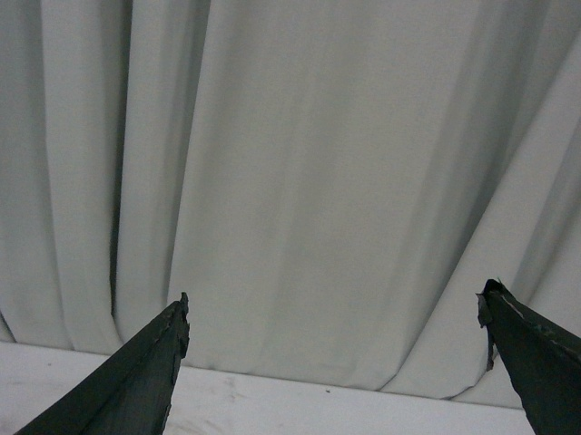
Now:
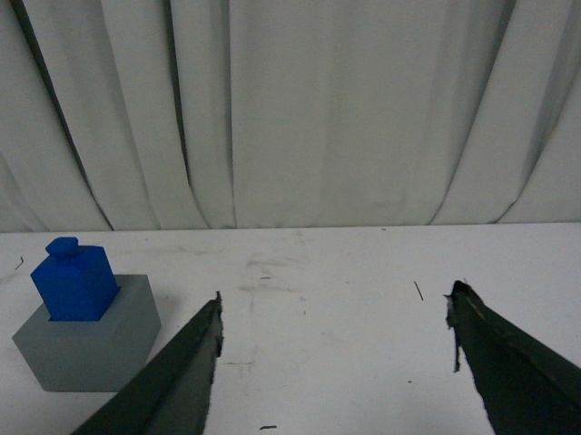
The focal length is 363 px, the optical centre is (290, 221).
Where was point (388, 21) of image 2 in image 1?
[358, 196]
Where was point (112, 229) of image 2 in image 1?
[13, 341]
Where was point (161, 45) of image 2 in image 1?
[103, 177]
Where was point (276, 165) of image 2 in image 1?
[216, 311]
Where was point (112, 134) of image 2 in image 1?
[32, 249]
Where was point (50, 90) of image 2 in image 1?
out of view
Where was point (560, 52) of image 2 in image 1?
[529, 253]
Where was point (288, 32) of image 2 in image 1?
[249, 188]
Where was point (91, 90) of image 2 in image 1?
[16, 202]
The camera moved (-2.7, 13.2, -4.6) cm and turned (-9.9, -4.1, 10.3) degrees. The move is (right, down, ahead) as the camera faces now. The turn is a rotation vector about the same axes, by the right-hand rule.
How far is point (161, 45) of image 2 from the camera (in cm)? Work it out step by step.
In image 1: (103, 177)
Lens distortion: small
With the camera's turn undone = (103, 177) rotated by (9.9, 4.1, -10.3) degrees = (120, 147)
Parallax in y = 147 - 45 = 102 px
Pixels from centre = 147 - 221 = -74 px
Depth = (focal length × move down - pixels from centre × move ahead) / parallax = (363 × 13.2 - (-74) × (-4.6)) / 102 = (4791.6 - 340.4) / 102 = 4451.2 / 102 = 43.6 cm
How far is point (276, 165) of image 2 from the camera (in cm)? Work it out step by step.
In image 1: (216, 311)
Lens distortion: small
With the camera's turn undone = (216, 311) rotated by (9.9, 4.1, -10.3) degrees = (255, 255)
Parallax in y = 255 - 165 = 90 px
Pixels from centre = 255 - 221 = 34 px
Depth = (focal length × move down - pixels from centre × move ahead) / parallax = (363 × 13.2 - 34 × (-4.6)) / 90 = (4791.6 - (-156.4)) / 90 = 4948 / 90 = 55.0 cm
